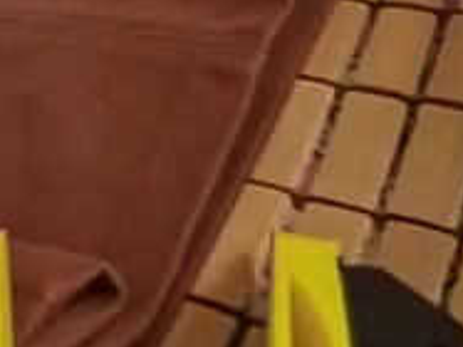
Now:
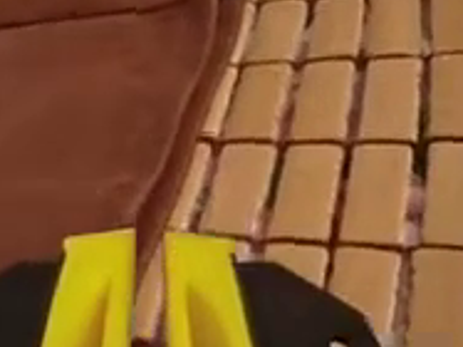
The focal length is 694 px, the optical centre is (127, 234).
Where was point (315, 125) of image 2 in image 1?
out of view
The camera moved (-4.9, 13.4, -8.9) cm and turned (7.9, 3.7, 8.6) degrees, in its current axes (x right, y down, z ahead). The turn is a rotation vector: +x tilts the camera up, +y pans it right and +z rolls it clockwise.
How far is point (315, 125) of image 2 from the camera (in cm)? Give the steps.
In image 1: out of view, so can't triangulate
Depth ≈ 22.6 cm
